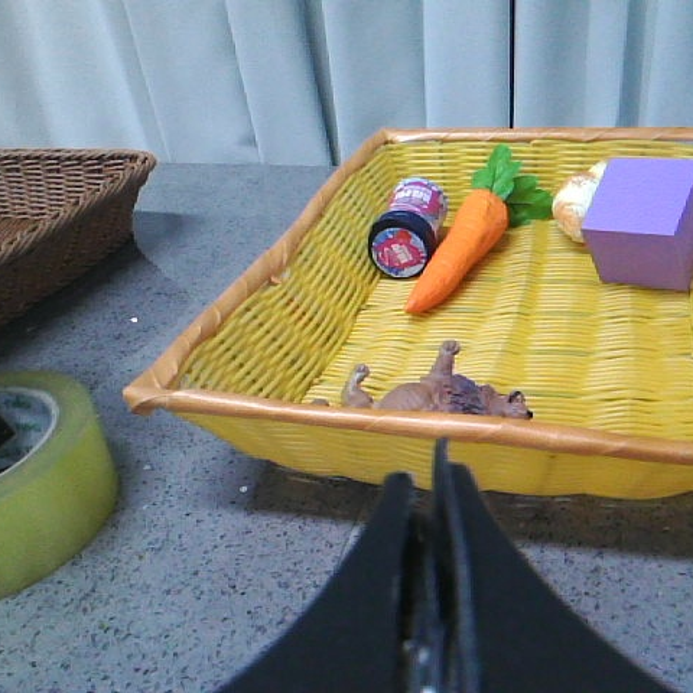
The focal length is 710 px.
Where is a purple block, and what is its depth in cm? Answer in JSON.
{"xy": [646, 223], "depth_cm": 43.7}
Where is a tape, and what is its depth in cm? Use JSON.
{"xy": [31, 516], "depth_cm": 30.7}
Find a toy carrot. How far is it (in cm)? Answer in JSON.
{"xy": [504, 201], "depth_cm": 56.4}
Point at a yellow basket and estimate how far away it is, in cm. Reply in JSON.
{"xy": [666, 393], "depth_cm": 38.6}
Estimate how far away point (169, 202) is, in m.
0.712
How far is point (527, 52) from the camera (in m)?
0.667
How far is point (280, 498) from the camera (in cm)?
34.8
